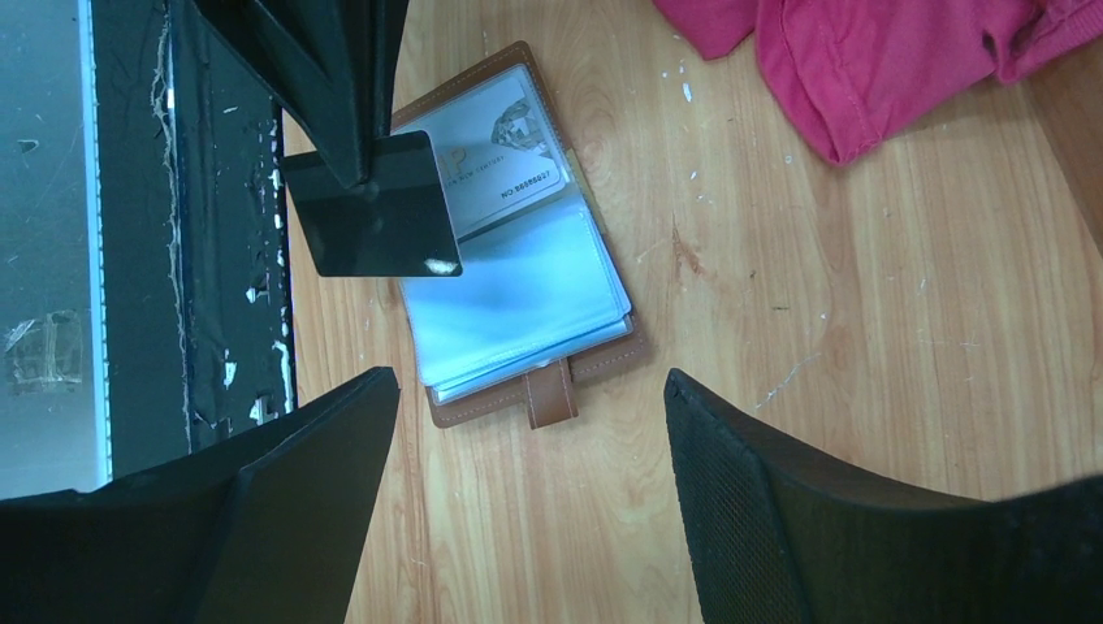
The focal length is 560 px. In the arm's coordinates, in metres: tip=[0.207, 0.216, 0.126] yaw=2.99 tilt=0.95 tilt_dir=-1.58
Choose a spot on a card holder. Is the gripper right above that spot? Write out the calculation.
Card holder: pixel (537, 386)
Where the gripper would land: (575, 368)
Gap right in the image ~ -0.015 m
Gap up in the image ~ -0.007 m
Image right, in the arm's axes = (cos(yaw), sin(yaw)) = (cos(2.99), sin(2.99)) = (-0.989, 0.151)
Image up, in the arm's axes = (-sin(yaw), cos(yaw)) = (-0.151, -0.989)
Move = gap right * image right + gap up * image up = -0.015 * (-0.989, 0.151) + (-0.007) * (-0.151, -0.989) = (0.016, 0.005) m
New position = tip + move = (0.207, 0.216) + (0.016, 0.005) = (0.223, 0.221) m
Distance to move = sqrt(0.016**2 + 0.005**2) = 0.017 m
Lined up (within 0.02 m)? 0.017 < 0.02, so yes
